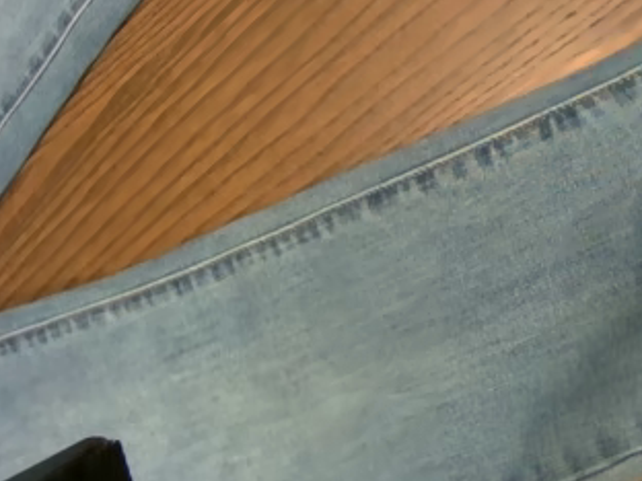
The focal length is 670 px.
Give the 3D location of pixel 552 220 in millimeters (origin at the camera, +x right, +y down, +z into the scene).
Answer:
(93, -8, 258)

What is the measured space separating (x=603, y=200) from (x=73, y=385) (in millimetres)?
299

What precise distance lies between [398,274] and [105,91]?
187mm

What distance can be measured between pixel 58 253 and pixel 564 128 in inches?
11.01

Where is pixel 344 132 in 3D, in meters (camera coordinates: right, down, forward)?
(0.012, -0.049, 0.303)

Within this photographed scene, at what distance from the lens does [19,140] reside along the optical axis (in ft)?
1.314

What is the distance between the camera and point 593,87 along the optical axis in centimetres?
24.7

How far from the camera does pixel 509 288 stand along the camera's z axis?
0.883ft

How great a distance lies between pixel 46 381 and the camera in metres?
0.404

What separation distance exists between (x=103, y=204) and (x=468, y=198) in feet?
0.656

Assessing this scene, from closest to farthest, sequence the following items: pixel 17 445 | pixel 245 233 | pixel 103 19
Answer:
pixel 245 233
pixel 103 19
pixel 17 445

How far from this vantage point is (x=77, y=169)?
383 millimetres

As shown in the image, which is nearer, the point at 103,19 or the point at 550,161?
the point at 550,161

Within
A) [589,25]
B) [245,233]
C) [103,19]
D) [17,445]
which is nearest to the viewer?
[589,25]

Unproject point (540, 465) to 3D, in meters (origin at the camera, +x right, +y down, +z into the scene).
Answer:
(0.091, 0.094, 0.268)

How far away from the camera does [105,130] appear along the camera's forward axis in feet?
1.217

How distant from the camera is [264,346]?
0.331 m

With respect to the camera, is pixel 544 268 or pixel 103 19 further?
pixel 103 19

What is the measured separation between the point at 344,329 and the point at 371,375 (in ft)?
0.078

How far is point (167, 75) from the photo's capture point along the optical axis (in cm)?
34.9

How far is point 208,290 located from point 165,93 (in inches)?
3.98

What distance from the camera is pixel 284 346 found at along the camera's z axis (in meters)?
0.325

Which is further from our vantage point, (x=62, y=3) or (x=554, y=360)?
(x=62, y=3)
